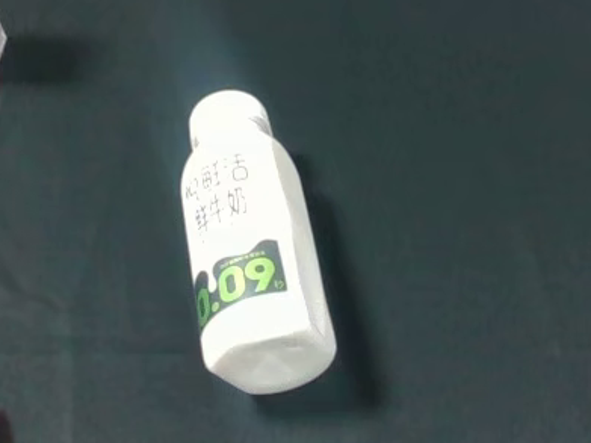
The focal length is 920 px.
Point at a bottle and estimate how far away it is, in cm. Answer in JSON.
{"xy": [260, 300], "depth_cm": 37.0}
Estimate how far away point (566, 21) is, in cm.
53.5
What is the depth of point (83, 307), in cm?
42.3
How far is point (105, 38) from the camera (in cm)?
55.1
